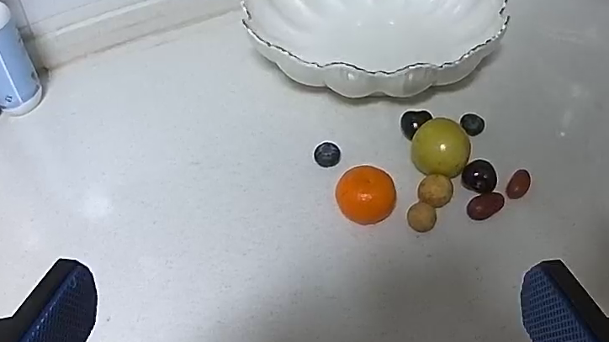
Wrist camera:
The 3D distance between the blueberry near [328, 153] and the white scalloped bowl near [374, 25] comes to 222 mm.
The width across the orange works out to 46 mm.
Ranking the small white pump bottle and the green-yellow round fruit by depth, the farther comes out as the small white pump bottle.
For the orange versus the blueberry, closer to the camera is the orange.
The z-distance from the camera to the white counter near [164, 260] is 379 mm.
The white scalloped bowl is at a depth of 601 mm.
